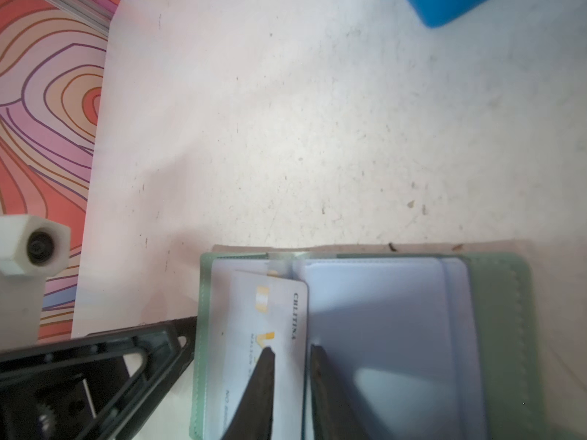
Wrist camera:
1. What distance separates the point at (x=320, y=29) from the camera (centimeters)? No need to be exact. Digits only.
13
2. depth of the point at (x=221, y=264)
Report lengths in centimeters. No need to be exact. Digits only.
14
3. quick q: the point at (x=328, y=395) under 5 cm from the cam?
No.
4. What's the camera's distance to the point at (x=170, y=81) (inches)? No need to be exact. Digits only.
10
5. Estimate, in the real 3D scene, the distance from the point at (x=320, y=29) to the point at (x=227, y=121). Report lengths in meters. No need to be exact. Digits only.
0.08
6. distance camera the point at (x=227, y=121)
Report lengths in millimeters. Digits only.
173
